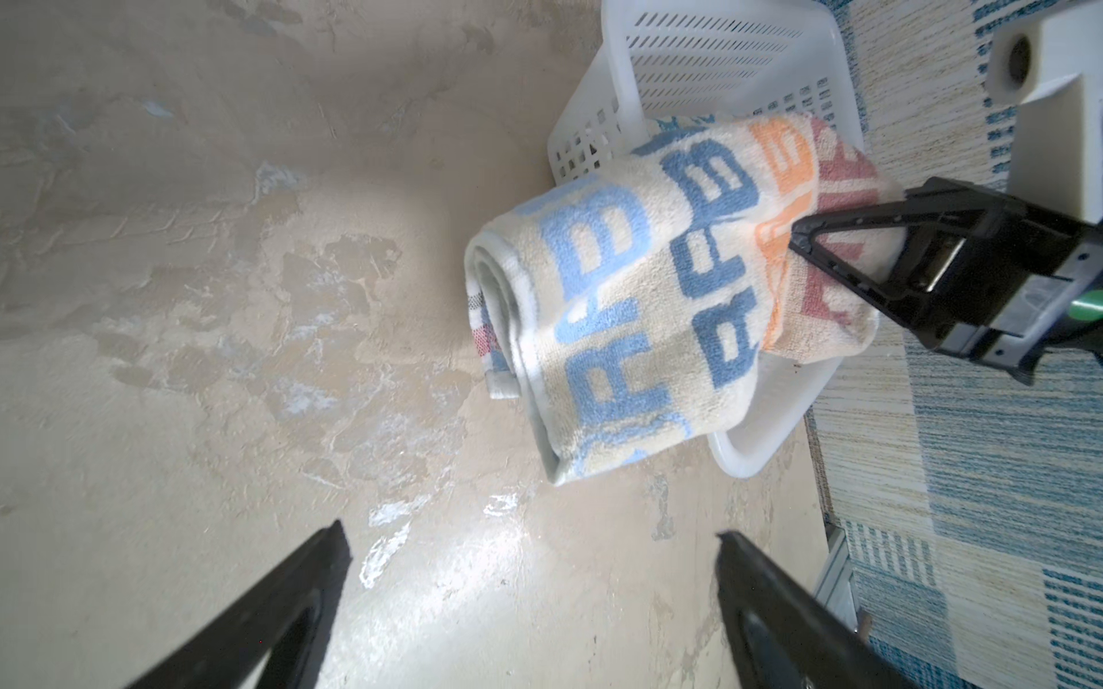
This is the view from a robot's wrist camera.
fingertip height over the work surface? The tips are 14.3 cm up.
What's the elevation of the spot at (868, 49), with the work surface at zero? It's 10.7 cm up.
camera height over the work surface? It's 22.3 cm up.
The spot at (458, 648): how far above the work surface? It's 0.0 cm up.
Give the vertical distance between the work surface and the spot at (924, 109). Its height is 14.2 cm.
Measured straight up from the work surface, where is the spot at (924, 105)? Its height is 14.2 cm.
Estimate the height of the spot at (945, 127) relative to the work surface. It's 15.5 cm up.
